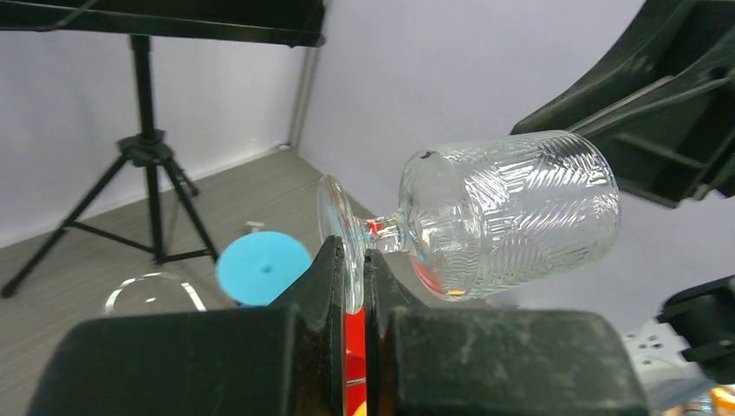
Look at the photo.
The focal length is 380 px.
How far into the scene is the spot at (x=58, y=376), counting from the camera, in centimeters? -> approximately 3.0 centimeters
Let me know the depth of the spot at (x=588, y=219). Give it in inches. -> approximately 5.8 inches
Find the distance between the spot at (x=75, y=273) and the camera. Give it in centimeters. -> approximately 60.9 centimeters
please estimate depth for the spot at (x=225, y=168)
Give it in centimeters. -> approximately 90.6 centimeters
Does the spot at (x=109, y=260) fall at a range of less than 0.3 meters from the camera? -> no
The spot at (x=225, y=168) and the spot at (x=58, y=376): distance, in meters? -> approximately 0.939 meters
